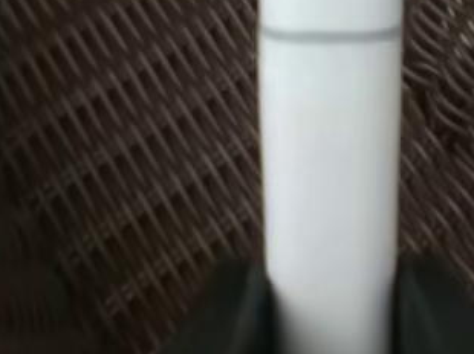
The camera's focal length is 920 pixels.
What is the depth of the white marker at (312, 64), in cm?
9.9
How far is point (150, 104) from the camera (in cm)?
29.5
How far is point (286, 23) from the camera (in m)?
0.10
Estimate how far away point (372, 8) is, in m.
0.10
